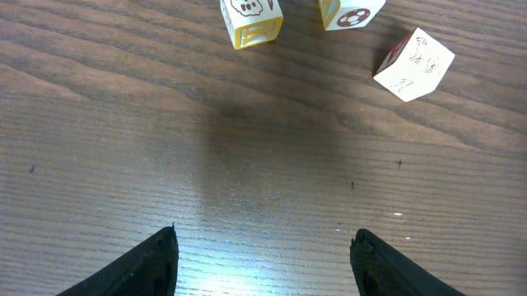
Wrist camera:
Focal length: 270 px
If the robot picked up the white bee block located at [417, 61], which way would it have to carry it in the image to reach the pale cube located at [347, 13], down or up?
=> up
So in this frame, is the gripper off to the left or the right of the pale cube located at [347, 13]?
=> left
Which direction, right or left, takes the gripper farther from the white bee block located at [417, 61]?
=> left
